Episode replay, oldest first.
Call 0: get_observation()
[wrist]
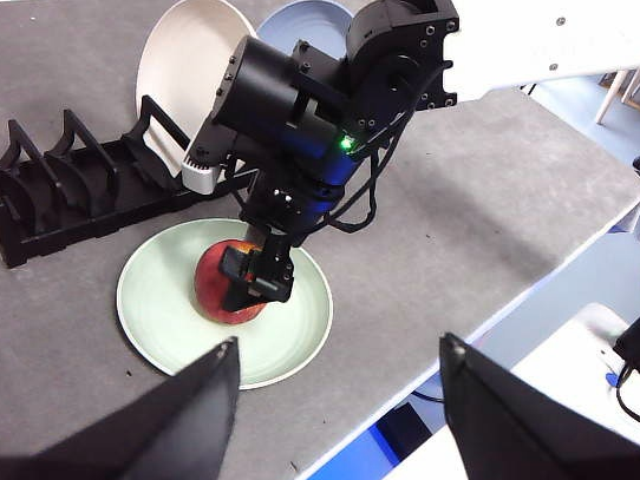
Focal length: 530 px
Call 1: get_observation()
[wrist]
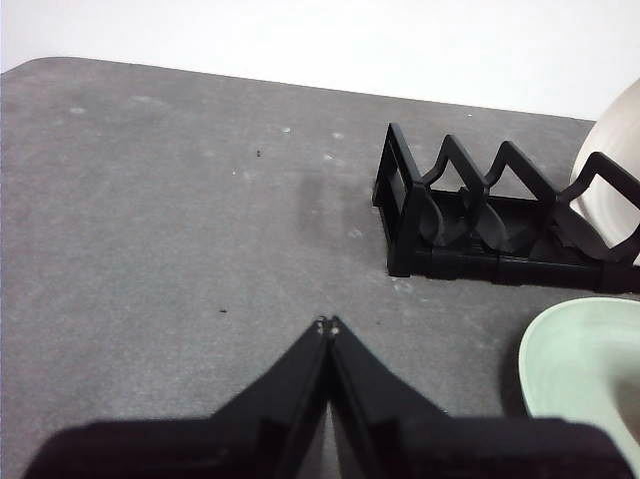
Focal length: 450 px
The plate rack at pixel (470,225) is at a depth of 35.5cm.
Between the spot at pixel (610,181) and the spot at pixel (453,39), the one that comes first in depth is the spot at pixel (610,181).
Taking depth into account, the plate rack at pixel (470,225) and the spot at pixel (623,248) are 11.8cm apart.
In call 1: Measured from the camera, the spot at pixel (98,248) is 32.0cm away.
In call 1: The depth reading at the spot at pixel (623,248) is 35.1cm.
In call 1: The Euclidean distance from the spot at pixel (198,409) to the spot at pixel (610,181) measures 36.5cm.
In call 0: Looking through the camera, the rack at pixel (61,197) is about 51.6cm away.
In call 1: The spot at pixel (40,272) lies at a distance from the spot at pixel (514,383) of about 30.3cm.
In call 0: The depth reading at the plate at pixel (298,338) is 51.6cm.
